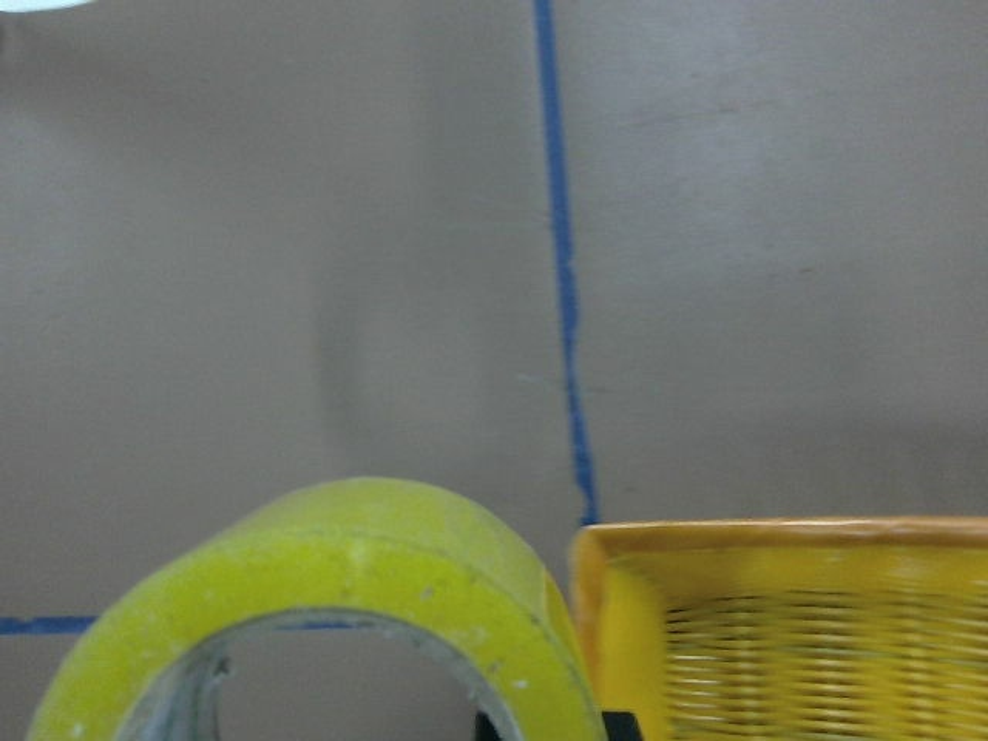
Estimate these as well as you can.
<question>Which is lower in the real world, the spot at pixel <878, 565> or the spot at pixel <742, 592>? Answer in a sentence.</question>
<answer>Of the spot at pixel <878, 565> and the spot at pixel <742, 592>, the spot at pixel <742, 592> is lower.</answer>
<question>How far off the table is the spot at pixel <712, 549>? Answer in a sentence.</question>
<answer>Measured up from the table, the spot at pixel <712, 549> is at 6.4 centimeters.</answer>
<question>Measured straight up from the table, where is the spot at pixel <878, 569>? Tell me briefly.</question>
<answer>The spot at pixel <878, 569> is 4.1 centimeters above the table.</answer>
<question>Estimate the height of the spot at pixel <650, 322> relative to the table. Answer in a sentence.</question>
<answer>Measured up from the table, the spot at pixel <650, 322> is at 0.0 centimeters.</answer>
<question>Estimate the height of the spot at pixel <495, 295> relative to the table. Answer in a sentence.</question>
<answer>Measured up from the table, the spot at pixel <495, 295> is at 0.0 centimeters.</answer>
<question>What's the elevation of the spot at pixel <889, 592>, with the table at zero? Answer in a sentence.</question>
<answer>Relative to the table, the height of the spot at pixel <889, 592> is 1.7 centimeters.</answer>
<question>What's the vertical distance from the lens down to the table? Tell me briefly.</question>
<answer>The camera is 36.0 centimeters above the table.</answer>
